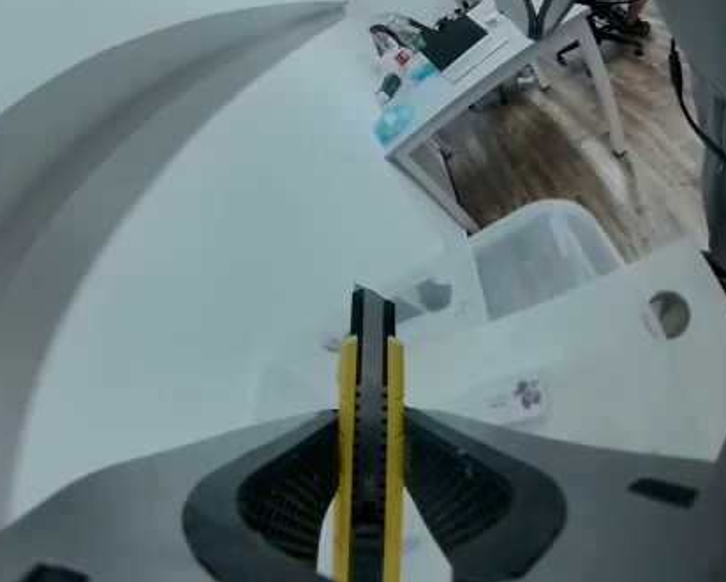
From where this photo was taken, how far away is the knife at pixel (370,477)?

approximately 9.7 centimetres

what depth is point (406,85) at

approximately 112.3 centimetres

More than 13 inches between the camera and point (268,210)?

yes

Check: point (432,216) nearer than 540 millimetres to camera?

no

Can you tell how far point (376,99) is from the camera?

approximately 124.2 centimetres

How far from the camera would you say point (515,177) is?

approximately 124.1 centimetres

